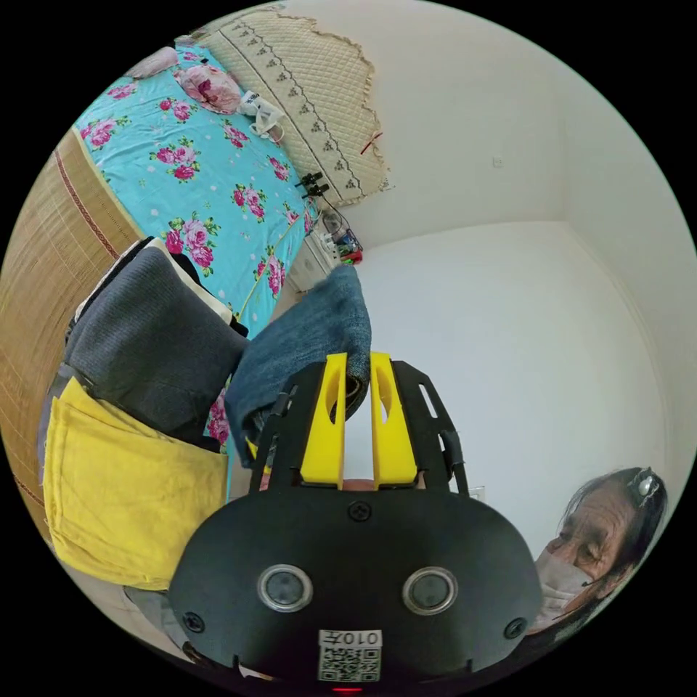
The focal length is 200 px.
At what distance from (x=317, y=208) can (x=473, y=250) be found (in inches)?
54.88

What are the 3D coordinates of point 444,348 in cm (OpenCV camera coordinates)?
(58.8, -4.3, 118.7)

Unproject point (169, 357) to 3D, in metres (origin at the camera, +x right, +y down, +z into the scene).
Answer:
(-0.283, 0.004, 0.244)

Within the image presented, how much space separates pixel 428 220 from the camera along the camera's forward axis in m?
1.637

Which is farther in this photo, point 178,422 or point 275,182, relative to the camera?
point 275,182

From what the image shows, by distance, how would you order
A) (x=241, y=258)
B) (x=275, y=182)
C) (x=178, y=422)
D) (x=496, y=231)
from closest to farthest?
(x=178, y=422) → (x=241, y=258) → (x=275, y=182) → (x=496, y=231)

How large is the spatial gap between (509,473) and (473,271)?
141.3 centimetres

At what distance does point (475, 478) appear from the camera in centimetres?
80.2

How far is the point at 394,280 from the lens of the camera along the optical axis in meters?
1.612

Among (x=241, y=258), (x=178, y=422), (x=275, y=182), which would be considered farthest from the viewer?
(x=275, y=182)

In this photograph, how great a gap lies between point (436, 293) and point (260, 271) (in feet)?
3.926

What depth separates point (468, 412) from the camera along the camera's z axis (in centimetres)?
96.8

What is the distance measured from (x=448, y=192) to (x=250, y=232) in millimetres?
1726

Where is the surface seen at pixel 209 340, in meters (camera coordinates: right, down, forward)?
(-0.257, -0.027, 0.320)

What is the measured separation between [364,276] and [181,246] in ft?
4.975

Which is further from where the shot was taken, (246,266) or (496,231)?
(496,231)

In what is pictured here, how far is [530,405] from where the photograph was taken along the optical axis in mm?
828

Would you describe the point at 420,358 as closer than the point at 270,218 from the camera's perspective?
No

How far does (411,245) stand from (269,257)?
1453 mm

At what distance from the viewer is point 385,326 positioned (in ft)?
4.694

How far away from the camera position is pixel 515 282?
116.2 centimetres

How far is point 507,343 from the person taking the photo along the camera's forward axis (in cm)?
102.7

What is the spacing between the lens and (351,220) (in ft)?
5.548
